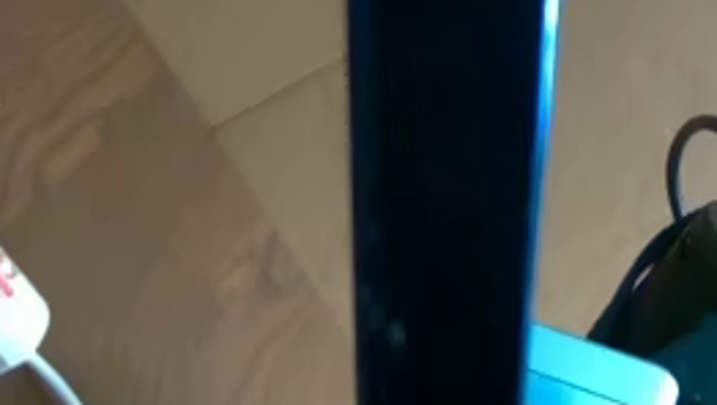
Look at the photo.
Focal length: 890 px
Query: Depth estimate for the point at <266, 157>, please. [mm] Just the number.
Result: 949
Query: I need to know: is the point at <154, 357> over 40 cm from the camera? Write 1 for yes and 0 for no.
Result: 1
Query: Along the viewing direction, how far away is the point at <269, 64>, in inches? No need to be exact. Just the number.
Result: 36
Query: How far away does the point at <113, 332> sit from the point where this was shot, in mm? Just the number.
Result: 662
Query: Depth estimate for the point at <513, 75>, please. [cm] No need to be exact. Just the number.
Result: 5
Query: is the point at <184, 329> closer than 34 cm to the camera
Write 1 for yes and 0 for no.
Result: 0
